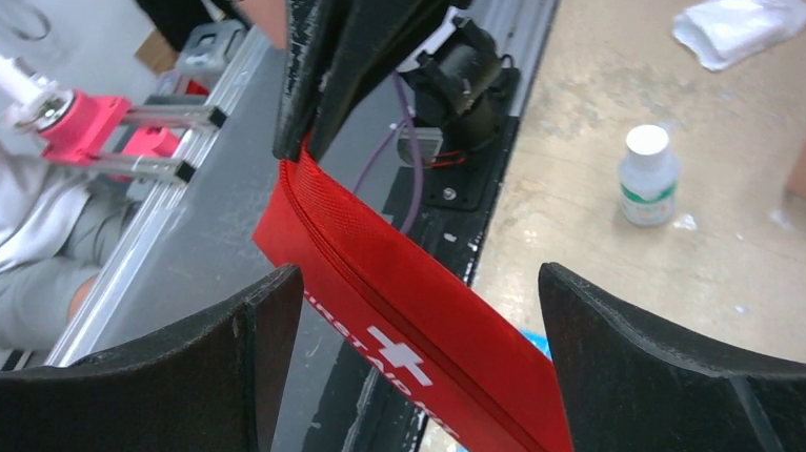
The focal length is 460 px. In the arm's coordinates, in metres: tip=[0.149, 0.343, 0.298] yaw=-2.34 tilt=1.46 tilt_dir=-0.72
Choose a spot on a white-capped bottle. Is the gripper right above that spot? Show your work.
White-capped bottle: pixel (650, 164)
Going straight down, the gripper lands at: (423, 274)
Gap right in the image ≈ 0.107 m
Gap up in the image ≈ 0.157 m
Image right, in the arm's axes = (cos(yaw), sin(yaw)) = (cos(-2.34), sin(-2.34)) = (-0.696, -0.718)
Image up, in the arm's axes = (-sin(yaw), cos(yaw)) = (0.718, -0.696)
Move = gap right * image right + gap up * image up = 0.107 * (-0.696, -0.718) + 0.157 * (0.718, -0.696) = (0.038, -0.186) m
Goal = tip + move = (0.149, 0.343) + (0.038, -0.186) = (0.187, 0.157) m
Distance to move = sqrt(0.038^2 + (-0.186)^2) = 0.190 m
Lined up (within 0.02 m)? 0.190 >= 0.02, so no
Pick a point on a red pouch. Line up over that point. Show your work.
Red pouch: pixel (455, 357)
Going straight down, the gripper lands at: (423, 274)
Gap right in the image ≈ 0.001 m
Gap up in the image ≈ -0.021 m
Image right, in the arm's axes = (cos(yaw), sin(yaw)) = (cos(-2.34), sin(-2.34)) = (-0.696, -0.718)
Image up, in the arm's axes = (-sin(yaw), cos(yaw)) = (0.718, -0.696)
Move = gap right * image right + gap up * image up = 0.001 * (-0.696, -0.718) + (-0.021) * (0.718, -0.696) = (-0.016, 0.014) m
Goal = tip + move = (0.149, 0.343) + (-0.016, 0.014) = (0.133, 0.357) m
Distance to move = sqrt((-0.016)^2 + 0.014^2) = 0.021 m
Lined up before the move (within 0.02 m)? 0.021 >= 0.02, so no
